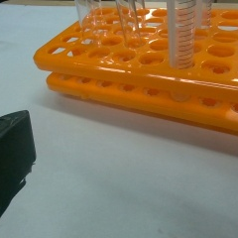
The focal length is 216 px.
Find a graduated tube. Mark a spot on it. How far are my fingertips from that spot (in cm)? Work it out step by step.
Where the fingertips would meet: pixel (140, 131), depth ~ 11.2 cm
Graduated tube: pixel (183, 34), depth ~ 13.4 cm
Ahead = object depth - fingertip depth = 13.4 - 11.2 = 2.2 cm
Right of the fingertips ~ 2.9 cm
Down from the fingertips ~ -5.9 cm
Total distance = sqrt(ahead**2 + right**2 + down**2) = sqrt(2.2**2 + 2.9**2 + (-5.9)**2) = 6.9 cm
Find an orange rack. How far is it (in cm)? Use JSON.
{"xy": [221, 74], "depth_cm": 13.3}
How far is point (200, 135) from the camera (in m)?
0.161
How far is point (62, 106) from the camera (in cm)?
21.1
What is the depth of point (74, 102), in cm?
21.2
